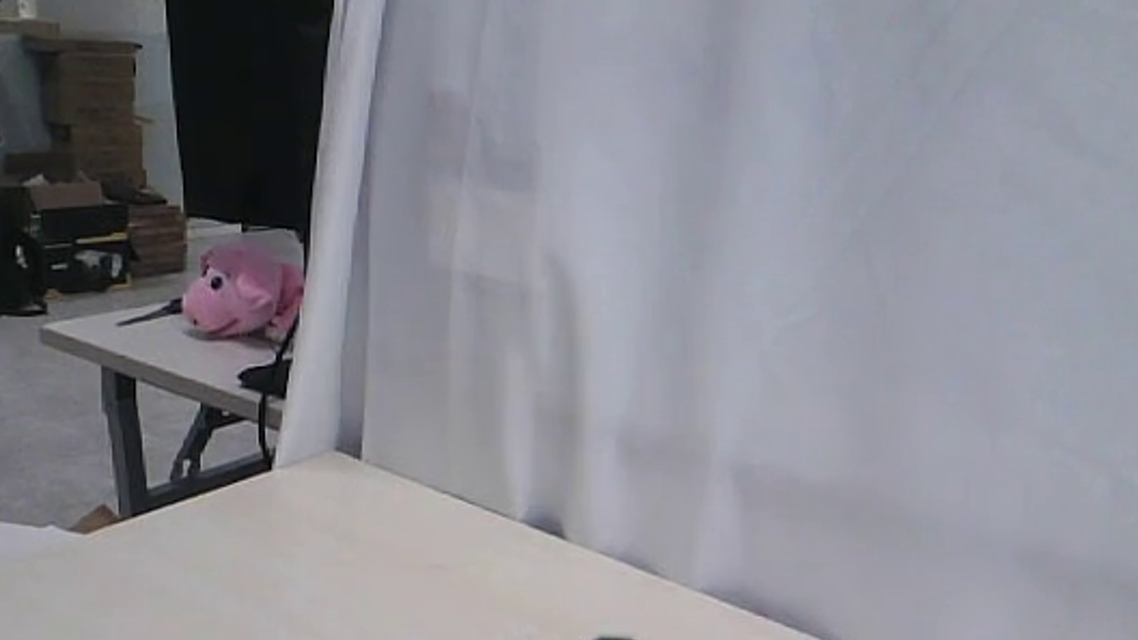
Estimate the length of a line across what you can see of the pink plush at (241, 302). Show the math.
Physical size ≈ 10.9 cm
Opposite edges: (225, 335), (266, 254)
Size in the image = √((266 − 225)² + (335 − 254)²) = 91 px
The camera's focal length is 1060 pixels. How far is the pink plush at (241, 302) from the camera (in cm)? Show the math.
Depth = focal length × physical size ÷ size in the image = 1060 × 10.9 ÷ 91 = 127.0 cm
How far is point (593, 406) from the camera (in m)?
0.856
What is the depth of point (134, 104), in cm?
365.9
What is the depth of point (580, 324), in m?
0.836
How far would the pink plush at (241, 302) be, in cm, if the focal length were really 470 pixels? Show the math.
Depth = focal length × physical size ÷ size in the image = 470 × 10.9 ÷ 91 = 56.3 cm
